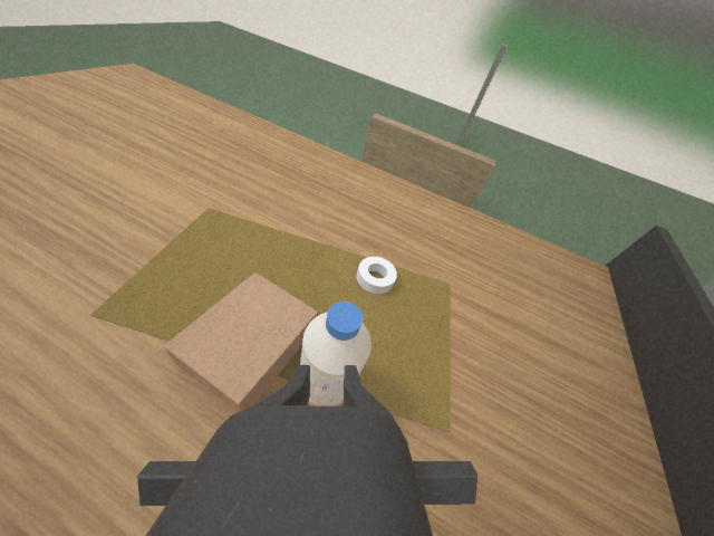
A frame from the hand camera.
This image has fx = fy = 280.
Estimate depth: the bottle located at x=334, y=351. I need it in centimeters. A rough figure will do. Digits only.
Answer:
23
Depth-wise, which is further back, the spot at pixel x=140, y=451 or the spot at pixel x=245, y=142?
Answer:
spot at pixel x=245, y=142
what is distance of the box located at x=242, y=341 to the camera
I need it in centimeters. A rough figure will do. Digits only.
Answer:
30
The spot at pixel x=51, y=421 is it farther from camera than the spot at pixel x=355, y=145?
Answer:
no
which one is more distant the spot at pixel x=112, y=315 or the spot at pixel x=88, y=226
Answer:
spot at pixel x=88, y=226
